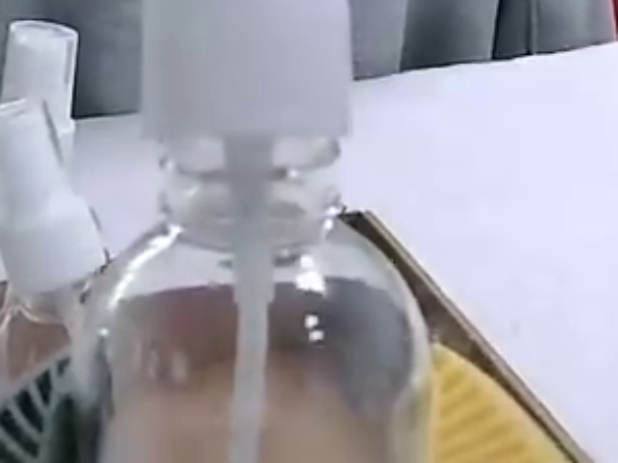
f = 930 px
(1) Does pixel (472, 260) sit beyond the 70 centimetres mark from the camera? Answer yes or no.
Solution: No
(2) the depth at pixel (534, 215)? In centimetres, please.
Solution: 38.6
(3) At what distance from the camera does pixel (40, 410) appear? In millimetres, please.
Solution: 101
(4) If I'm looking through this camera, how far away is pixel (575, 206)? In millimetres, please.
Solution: 393
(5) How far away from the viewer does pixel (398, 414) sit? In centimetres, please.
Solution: 9.9
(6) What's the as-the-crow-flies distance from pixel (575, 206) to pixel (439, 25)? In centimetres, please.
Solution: 15.1
